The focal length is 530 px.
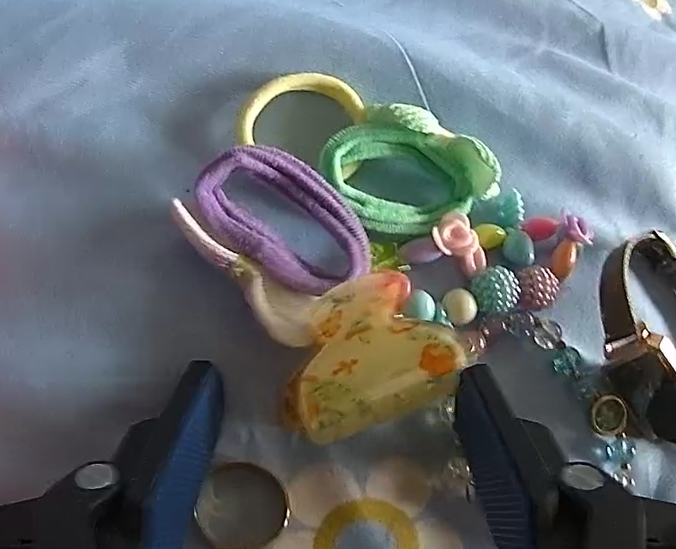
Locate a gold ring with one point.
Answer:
(241,507)

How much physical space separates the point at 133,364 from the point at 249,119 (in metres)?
0.07

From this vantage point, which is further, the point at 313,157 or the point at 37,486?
the point at 313,157

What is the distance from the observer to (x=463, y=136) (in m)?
0.14

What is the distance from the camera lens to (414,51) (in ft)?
0.53

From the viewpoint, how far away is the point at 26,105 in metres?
0.14

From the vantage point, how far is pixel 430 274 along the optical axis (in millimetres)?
144

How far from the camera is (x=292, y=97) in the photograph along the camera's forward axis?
0.493 feet

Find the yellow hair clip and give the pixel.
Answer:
(377, 377)

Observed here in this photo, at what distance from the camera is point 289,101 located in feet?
0.49

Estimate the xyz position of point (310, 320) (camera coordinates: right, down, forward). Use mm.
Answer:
(-6, 11, 124)

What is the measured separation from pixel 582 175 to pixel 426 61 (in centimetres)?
6.5

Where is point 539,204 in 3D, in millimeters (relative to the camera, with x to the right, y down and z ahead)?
(64, -22, 159)

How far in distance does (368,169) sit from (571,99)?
85mm

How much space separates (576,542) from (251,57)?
151 millimetres

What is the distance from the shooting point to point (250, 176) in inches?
5.32

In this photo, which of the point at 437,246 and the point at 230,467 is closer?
the point at 230,467

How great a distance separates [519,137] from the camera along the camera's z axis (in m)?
0.16

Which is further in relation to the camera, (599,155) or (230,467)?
(599,155)
